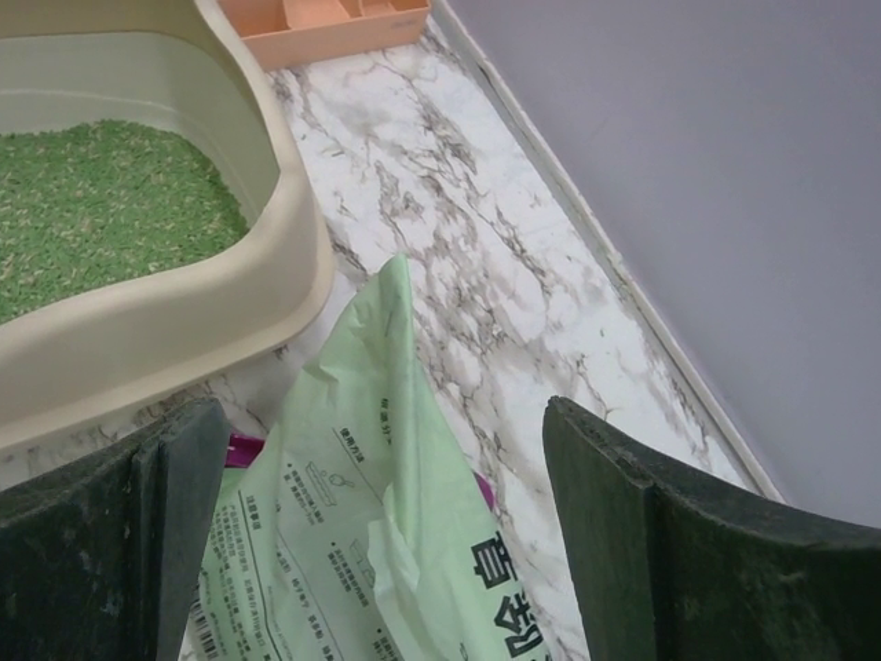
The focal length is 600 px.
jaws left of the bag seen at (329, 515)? no
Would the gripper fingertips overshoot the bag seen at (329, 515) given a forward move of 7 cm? yes
